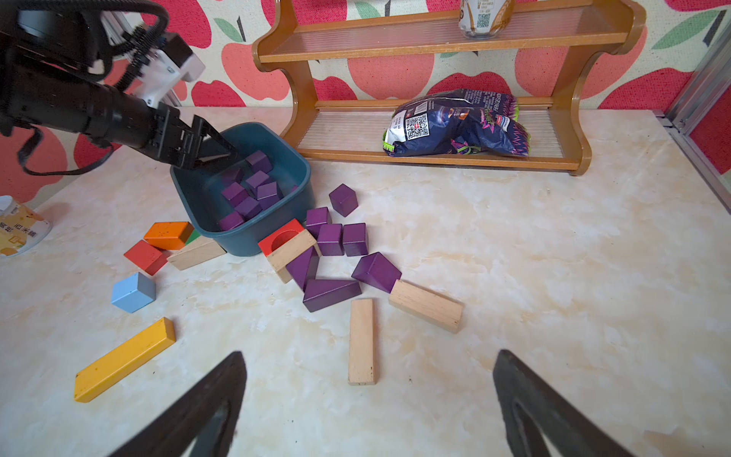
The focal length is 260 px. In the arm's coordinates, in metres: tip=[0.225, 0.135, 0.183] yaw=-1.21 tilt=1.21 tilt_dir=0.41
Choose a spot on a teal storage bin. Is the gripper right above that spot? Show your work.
Teal storage bin: at (246, 241)
Spot straight below the gripper: (396, 428)
Offset right in the picture ≈ -0.178 m
Offset up in the picture ≈ 0.178 m
Picture right, in the arm's axes = (cos(yaw), sin(yaw)) = (cos(-1.21), sin(-1.21)) = (0.353, -0.936)
Picture up, in the arm's axes = (-sin(yaw), cos(yaw)) = (0.936, 0.353)
Move = offset right * picture right + offset up * picture up = -0.178 * (0.353, -0.936) + 0.178 * (0.936, 0.353) = (0.104, 0.229) m
Goal = tip + move = (0.225, 0.135) + (0.104, 0.229) = (0.329, 0.364) m
Distance to move = sqrt(0.104^2 + 0.229^2) = 0.252 m
Lined up (within 0.02 m)? 0.252 >= 0.02, so no
